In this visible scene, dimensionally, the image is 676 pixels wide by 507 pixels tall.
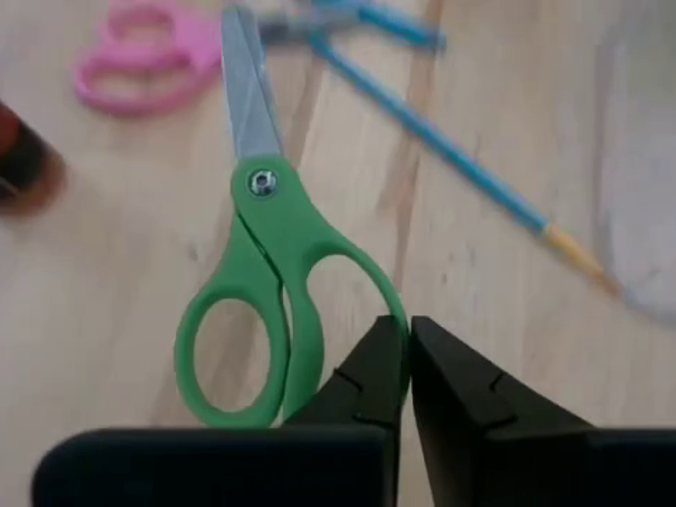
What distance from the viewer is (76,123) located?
0.637ft

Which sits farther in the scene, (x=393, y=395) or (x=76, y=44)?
(x=76, y=44)

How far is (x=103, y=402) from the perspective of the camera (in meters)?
0.153

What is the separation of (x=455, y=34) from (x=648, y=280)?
13.7 cm

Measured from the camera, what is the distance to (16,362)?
6.24 inches

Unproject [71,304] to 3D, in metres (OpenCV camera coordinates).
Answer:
(-0.095, 0.018, 0.166)

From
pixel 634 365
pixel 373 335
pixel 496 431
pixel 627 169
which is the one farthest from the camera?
pixel 627 169

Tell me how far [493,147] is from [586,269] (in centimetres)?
6.2

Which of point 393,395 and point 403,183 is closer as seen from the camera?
point 393,395

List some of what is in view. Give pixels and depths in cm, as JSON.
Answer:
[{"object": "green scissors", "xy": [264, 254], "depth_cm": 11.6}]

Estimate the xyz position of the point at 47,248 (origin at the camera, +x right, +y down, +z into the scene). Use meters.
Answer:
(-0.108, -0.002, 0.174)

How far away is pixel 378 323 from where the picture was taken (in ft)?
0.329

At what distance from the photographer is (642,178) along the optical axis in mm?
183

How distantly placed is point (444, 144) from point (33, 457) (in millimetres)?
182

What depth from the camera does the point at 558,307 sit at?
16.4cm

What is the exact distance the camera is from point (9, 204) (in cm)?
17.3

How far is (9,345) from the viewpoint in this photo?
0.527 ft

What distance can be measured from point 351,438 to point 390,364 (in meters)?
0.044
